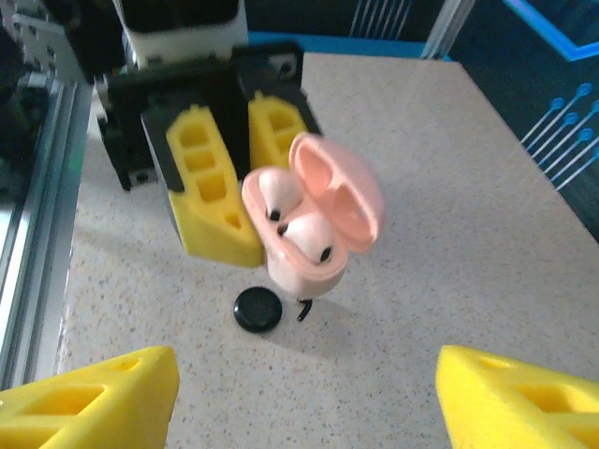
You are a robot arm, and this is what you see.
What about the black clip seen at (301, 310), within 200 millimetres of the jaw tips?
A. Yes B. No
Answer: B
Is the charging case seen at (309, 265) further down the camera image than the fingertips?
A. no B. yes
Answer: A
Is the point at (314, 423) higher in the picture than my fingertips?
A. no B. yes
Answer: A
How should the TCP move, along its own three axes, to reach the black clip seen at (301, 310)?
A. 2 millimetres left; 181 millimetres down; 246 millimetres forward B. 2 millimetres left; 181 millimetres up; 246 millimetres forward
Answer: A
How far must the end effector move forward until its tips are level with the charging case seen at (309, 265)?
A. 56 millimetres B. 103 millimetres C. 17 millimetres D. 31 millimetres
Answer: D
